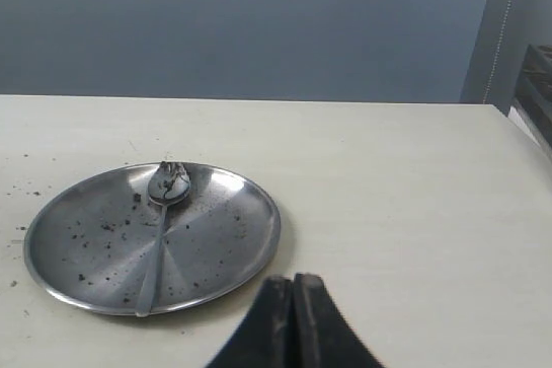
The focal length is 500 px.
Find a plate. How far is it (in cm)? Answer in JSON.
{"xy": [94, 249], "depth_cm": 40.6}
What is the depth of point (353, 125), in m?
0.639
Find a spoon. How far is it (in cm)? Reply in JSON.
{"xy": [160, 225], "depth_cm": 43.1}
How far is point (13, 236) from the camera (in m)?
0.423
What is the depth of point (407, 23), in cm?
92.5
